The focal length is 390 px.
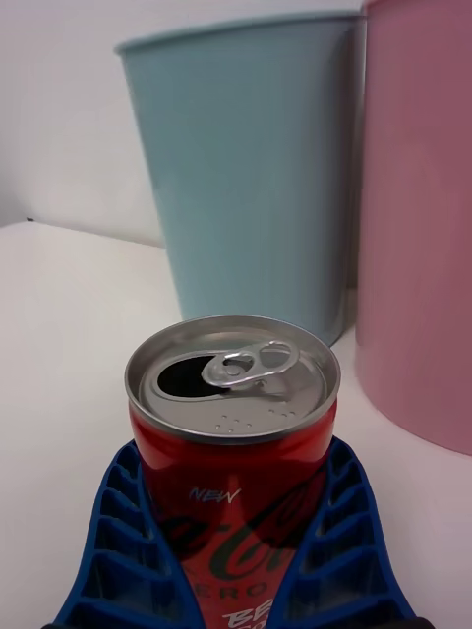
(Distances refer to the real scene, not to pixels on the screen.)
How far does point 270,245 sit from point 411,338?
0.332 ft

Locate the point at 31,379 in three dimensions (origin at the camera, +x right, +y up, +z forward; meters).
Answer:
(-0.169, -0.053, 0.324)

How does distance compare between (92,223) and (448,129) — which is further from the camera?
(92,223)

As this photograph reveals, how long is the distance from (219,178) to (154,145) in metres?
0.049

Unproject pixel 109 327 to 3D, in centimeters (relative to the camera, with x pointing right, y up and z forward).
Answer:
(-12.1, -1.0, 38.3)

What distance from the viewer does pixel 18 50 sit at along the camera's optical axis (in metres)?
0.533

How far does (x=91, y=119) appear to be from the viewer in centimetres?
51.2

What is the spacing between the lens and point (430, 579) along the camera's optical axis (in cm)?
17.0

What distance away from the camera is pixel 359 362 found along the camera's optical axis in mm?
272

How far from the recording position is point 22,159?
666 millimetres

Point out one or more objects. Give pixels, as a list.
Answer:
- can [234, 431]

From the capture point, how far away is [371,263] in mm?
220

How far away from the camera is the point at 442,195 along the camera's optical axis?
164mm

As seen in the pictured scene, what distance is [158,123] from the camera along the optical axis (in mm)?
226

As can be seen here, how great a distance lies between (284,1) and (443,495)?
37.2 centimetres

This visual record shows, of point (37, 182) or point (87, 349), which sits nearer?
point (87, 349)

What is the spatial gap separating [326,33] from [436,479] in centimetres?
24.1

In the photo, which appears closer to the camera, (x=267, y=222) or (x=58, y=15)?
(x=267, y=222)
